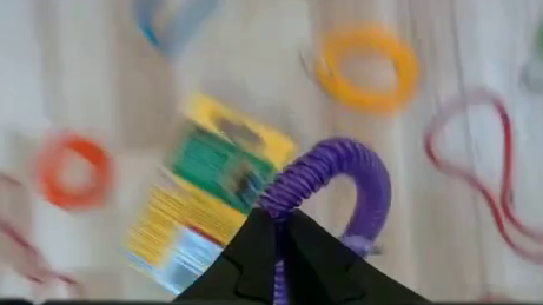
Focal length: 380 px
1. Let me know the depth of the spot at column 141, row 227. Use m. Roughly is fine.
Around 0.23 metres.
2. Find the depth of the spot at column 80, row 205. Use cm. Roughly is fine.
About 25 centimetres.
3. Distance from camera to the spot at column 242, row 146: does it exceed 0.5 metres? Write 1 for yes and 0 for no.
0
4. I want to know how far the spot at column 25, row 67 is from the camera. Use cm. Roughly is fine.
Its depth is about 27 centimetres.
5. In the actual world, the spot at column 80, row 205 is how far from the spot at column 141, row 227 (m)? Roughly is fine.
Around 0.06 metres, point to point.
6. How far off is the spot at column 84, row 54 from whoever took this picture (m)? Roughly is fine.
It's about 0.26 metres away.
